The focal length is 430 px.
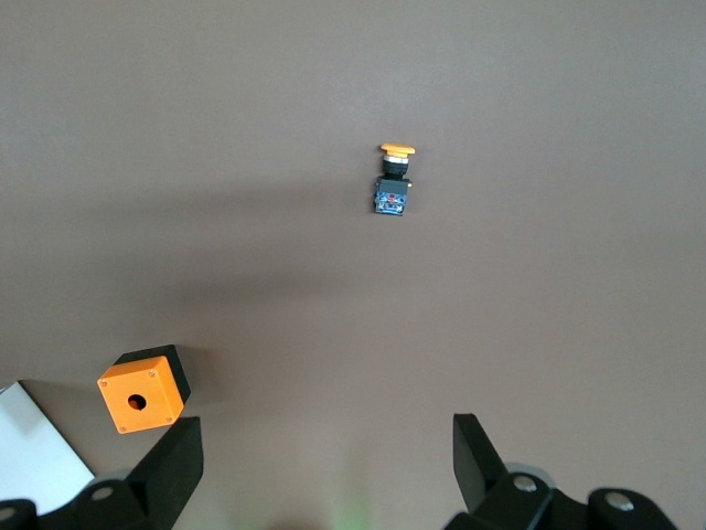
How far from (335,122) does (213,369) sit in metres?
0.35

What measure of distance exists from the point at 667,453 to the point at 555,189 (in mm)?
463

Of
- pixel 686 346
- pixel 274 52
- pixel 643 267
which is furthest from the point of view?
pixel 686 346

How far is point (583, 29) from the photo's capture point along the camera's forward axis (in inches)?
18.28

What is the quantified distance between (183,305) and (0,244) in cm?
22.1

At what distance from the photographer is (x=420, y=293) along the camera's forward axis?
54.7 centimetres

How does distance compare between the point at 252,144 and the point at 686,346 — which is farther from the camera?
the point at 686,346

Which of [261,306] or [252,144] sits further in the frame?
[261,306]

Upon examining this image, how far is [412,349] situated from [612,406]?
1.037 feet

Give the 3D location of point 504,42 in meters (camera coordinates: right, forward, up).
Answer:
(0.164, 0.464, 0.246)

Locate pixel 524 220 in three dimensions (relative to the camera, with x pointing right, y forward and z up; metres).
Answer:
(0.209, 0.525, 0.057)

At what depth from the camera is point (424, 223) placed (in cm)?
52.0

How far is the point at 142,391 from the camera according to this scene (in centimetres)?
50.0

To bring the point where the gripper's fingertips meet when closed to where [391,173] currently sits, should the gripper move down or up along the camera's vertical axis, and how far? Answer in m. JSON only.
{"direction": "up", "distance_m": 0.164}

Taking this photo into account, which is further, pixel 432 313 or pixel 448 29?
pixel 432 313

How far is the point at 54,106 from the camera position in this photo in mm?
461

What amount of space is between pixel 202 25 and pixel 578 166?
454 millimetres

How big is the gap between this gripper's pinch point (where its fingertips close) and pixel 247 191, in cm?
38.4

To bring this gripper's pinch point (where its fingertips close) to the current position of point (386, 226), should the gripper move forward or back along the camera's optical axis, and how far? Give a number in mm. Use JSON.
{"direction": "forward", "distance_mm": 356}

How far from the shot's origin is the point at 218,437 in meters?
0.60

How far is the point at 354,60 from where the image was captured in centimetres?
46.2

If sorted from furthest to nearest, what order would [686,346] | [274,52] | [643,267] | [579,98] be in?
[686,346]
[643,267]
[579,98]
[274,52]

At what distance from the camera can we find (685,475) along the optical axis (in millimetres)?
659

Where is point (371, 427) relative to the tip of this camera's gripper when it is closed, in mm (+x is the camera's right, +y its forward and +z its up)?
(33, 440, -168)

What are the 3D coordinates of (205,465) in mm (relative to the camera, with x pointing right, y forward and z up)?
(-215, 608, -285)

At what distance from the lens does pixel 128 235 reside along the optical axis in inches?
19.96

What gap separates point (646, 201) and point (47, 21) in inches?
27.84
